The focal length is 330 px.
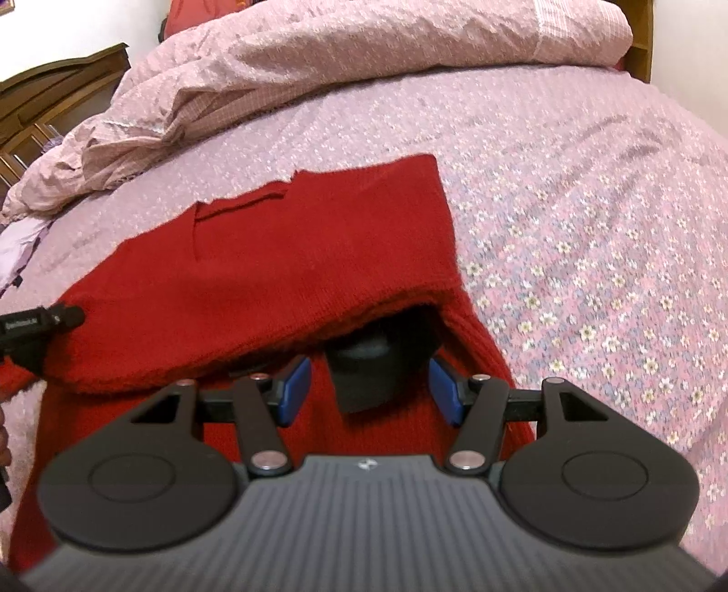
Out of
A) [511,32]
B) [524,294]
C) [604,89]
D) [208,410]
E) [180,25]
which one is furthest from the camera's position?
[180,25]

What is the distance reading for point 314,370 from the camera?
192 millimetres

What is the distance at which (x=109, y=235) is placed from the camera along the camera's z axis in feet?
1.416

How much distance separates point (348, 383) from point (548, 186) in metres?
0.240

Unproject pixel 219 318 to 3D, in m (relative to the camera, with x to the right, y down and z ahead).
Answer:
(-0.103, 0.026, 0.218)

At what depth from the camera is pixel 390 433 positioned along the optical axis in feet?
0.524

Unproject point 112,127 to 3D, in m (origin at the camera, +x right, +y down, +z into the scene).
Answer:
(-0.589, -0.351, 0.552)

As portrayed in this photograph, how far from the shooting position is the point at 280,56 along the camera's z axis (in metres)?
0.525

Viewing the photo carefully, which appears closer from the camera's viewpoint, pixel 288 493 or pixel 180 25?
pixel 288 493

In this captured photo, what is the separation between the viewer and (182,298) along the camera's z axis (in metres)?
0.238

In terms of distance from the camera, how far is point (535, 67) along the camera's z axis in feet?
1.710

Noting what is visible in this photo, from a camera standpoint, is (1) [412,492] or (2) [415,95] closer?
(1) [412,492]

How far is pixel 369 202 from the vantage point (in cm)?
26.5

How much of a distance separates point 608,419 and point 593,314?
0.149 m

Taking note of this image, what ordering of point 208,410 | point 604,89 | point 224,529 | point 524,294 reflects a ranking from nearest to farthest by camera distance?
point 224,529, point 208,410, point 524,294, point 604,89

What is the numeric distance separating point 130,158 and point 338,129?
0.503m

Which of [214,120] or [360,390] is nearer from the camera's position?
[360,390]

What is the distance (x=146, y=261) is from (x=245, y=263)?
16.9 cm

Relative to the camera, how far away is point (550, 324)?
0.609ft

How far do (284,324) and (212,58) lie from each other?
633mm

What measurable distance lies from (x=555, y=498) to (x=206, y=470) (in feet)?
0.201

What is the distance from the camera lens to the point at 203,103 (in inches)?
21.54

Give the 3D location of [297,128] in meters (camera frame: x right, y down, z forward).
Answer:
(-0.113, -0.241, 0.495)
